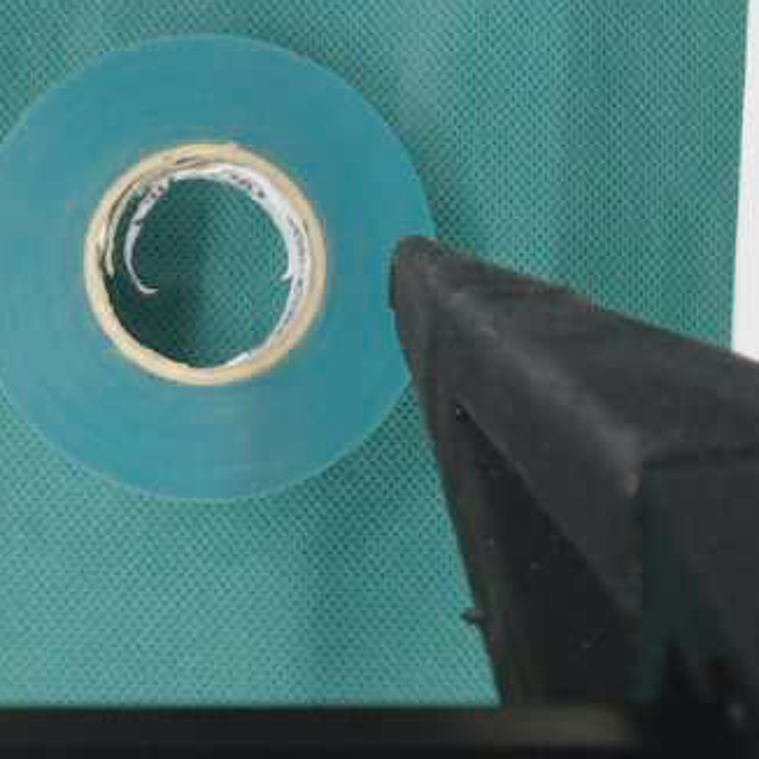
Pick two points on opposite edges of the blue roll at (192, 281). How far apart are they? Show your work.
Physical size ≈ 7.1 cm
Opposite edges: (157, 495), (234, 38)
Size in the image = √((234 - 157)² + (495 - 38)²) = 463 px
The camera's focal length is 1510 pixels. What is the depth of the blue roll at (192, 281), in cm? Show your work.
Depth = focal length · physical size / size in the image = 1510 · 7.1 / 463 = 23.2 cm
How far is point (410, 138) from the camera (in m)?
0.25
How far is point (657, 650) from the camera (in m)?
0.09
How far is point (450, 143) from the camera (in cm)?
25.2
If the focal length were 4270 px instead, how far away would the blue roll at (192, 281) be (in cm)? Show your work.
Depth = focal length · physical size / size in the image = 4270 · 7.1 / 463 = 65.5 cm
